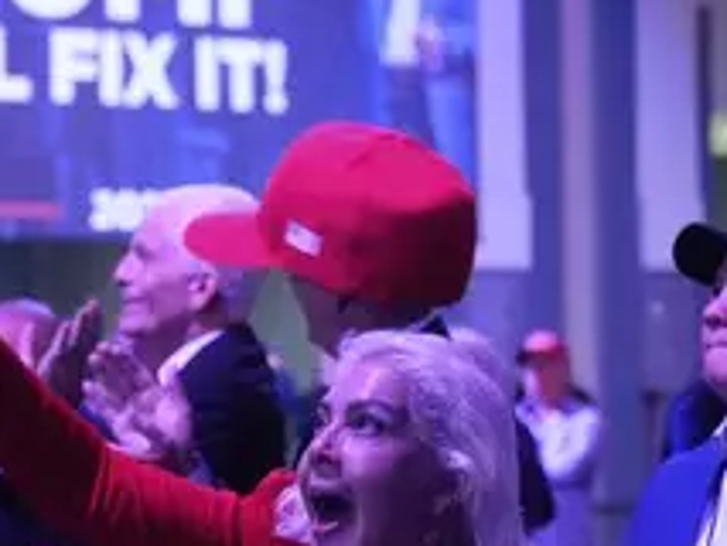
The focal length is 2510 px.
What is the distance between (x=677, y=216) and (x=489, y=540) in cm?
1376

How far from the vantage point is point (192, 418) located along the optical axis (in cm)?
359

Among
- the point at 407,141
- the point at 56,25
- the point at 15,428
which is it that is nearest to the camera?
the point at 15,428

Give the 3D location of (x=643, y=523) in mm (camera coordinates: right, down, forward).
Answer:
(368, 330, 3287)

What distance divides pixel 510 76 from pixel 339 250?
494 inches

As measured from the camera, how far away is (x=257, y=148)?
555 inches

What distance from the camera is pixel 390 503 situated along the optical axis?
242cm

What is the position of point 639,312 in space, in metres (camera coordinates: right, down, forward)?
(1.75, 0.25, 15.84)

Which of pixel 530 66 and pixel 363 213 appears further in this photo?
pixel 530 66

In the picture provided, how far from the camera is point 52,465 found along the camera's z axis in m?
2.74

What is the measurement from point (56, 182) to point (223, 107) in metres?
1.06

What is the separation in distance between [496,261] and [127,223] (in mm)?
2735

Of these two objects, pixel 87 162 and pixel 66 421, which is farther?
pixel 87 162

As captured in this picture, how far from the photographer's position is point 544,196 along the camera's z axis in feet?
51.4

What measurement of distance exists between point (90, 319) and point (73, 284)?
12.6 meters

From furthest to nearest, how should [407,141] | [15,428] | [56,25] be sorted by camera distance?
[56,25] → [407,141] → [15,428]

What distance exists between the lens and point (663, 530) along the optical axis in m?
3.24

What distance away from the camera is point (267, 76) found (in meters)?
14.1

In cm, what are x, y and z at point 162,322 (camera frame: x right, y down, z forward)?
(-30, 7, 380)

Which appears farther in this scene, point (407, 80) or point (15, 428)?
point (407, 80)

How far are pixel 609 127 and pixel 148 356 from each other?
40.0 ft

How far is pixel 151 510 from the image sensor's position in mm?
2756

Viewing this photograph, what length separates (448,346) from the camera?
2569 mm
